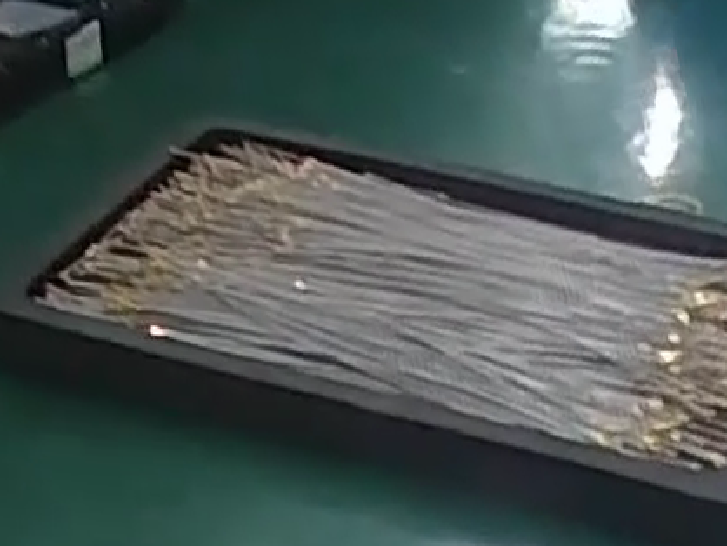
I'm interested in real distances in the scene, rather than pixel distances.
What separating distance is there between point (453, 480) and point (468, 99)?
768 millimetres

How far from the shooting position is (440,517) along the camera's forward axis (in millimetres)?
383

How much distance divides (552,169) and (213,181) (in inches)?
25.04

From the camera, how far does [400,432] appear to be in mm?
388

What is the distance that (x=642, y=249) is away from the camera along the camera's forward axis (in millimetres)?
478

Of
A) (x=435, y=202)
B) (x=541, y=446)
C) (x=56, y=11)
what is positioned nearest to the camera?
(x=541, y=446)

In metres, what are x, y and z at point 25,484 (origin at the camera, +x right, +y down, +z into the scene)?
(-0.097, 0.061, 0.397)

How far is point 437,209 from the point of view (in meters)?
0.493

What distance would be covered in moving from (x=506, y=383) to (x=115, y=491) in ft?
0.387

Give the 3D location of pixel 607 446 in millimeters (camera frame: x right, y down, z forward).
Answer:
(70, 50, 391)

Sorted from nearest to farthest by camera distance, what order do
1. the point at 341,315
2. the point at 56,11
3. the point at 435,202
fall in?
the point at 341,315
the point at 435,202
the point at 56,11

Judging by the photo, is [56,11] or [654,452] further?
[56,11]

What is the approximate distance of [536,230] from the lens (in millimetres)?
490

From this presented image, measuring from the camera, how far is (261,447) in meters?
0.397

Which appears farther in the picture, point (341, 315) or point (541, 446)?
point (341, 315)

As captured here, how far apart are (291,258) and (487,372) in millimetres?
86

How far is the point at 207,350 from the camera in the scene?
419 millimetres

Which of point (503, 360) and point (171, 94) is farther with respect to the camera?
point (171, 94)

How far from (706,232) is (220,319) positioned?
7.07 inches

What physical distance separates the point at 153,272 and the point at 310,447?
0.320 feet

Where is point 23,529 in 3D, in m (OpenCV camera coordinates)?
(-0.094, 0.071, 0.383)

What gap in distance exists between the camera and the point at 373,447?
0.390 m

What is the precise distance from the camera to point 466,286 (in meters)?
0.447
